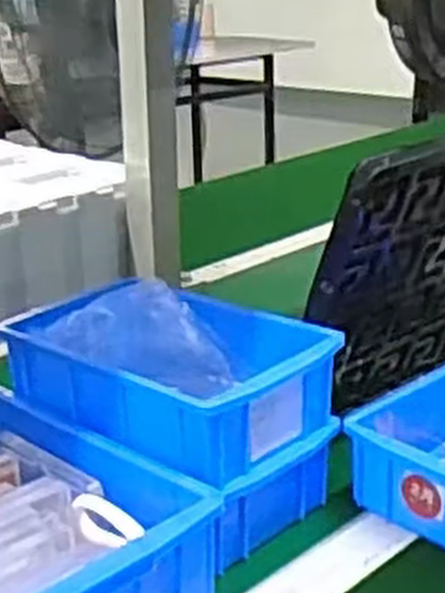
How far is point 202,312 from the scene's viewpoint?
66.3cm

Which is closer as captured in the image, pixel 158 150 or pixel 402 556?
pixel 402 556

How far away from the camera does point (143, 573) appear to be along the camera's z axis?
487mm

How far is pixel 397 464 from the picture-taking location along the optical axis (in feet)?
2.036

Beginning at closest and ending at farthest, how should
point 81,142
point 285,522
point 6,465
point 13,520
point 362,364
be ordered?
1. point 13,520
2. point 6,465
3. point 285,522
4. point 362,364
5. point 81,142

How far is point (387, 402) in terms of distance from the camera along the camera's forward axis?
67.6cm

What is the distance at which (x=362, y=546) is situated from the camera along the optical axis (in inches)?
23.72

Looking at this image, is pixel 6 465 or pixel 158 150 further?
pixel 158 150

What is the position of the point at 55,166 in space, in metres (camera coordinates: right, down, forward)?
(-0.190, -0.146, 1.127)

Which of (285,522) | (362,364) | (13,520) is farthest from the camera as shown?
(362,364)

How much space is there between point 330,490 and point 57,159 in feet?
2.057

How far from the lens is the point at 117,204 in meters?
1.031

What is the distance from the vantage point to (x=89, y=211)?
3.303 feet

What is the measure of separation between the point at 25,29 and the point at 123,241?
0.581m

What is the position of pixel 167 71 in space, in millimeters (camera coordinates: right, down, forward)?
(-54, -218, 985)

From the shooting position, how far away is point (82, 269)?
40.18 inches

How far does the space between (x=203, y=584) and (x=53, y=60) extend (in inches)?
45.72

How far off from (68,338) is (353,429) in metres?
0.194

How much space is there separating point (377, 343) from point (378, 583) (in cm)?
21.2

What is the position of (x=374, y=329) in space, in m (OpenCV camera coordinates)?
(0.109, 0.024, 0.717)

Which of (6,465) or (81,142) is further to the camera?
(81,142)

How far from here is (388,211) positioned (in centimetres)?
63.8

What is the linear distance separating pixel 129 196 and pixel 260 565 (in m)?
0.502
